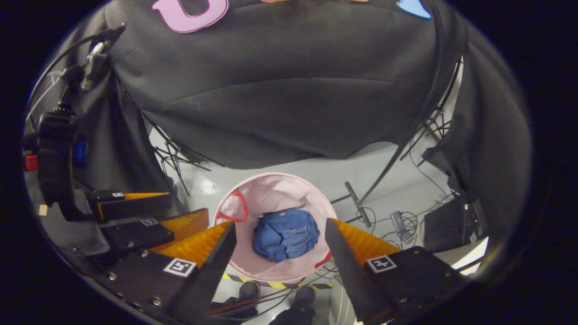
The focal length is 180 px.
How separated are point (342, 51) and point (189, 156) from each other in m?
0.956

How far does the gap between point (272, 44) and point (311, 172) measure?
0.805 m

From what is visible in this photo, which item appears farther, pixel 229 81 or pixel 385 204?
pixel 385 204

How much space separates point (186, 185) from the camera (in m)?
0.979

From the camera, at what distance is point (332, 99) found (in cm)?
58.4

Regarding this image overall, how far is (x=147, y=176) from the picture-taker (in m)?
0.689

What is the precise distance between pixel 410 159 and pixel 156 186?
1841 millimetres

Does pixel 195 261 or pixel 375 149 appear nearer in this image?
pixel 195 261

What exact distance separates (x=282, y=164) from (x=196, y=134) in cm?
55.2

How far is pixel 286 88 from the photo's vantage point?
53.9cm

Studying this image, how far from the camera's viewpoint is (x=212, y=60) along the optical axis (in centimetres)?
42.5

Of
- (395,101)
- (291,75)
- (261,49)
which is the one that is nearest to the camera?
(261,49)

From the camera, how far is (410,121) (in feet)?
2.338

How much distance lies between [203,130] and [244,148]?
22.3 centimetres

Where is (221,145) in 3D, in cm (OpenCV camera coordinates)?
(-32.5, -9.1, 76.7)

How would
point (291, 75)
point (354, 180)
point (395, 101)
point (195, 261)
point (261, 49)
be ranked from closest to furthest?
point (195, 261), point (261, 49), point (291, 75), point (395, 101), point (354, 180)

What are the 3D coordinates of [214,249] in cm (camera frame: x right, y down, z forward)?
(-4.9, 6.8, 9.3)

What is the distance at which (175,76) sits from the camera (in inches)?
17.22

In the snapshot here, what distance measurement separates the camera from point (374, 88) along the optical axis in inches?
20.96

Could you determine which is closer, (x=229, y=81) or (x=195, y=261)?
(x=195, y=261)

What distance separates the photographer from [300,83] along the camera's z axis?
1.724 ft

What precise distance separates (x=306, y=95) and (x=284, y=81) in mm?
102

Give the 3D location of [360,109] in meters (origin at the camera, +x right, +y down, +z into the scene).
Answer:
(0.302, -0.245, 0.634)
